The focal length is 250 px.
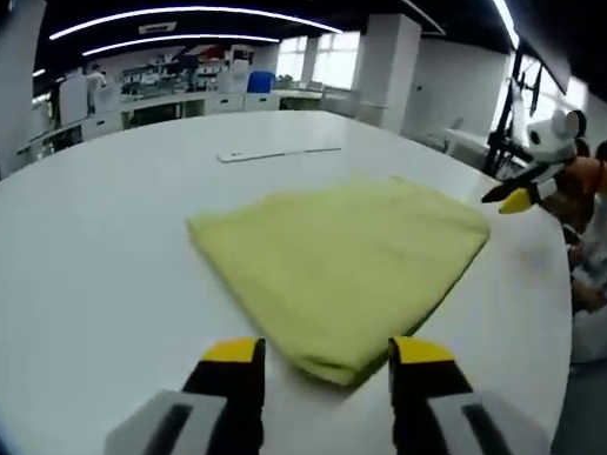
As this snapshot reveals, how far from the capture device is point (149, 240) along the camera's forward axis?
228mm

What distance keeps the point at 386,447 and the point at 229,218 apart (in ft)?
0.825

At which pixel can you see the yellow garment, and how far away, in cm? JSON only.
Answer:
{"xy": [342, 266], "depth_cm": 22.2}

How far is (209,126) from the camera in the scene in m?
0.703

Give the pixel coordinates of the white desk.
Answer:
(78, 278)

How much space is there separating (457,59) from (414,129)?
1.876 meters

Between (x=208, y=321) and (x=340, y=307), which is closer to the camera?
(x=208, y=321)

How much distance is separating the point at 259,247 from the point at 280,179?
0.181m

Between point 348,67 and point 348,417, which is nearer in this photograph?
point 348,417

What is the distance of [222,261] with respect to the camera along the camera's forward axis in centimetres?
20.7

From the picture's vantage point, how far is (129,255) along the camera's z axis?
205 mm

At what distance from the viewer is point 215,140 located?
562mm

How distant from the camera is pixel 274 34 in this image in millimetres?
5490

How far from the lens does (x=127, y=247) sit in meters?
0.214

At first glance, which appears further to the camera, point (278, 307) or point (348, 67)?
point (348, 67)

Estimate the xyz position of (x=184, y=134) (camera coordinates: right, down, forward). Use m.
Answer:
(-0.340, -0.262, 0.610)

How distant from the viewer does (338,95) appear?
8.433 feet

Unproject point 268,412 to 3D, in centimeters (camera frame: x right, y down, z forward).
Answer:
(-2.2, 10.4, 11.2)

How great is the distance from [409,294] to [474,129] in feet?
16.243

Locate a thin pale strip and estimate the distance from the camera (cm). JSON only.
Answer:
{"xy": [278, 152], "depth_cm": 50.1}
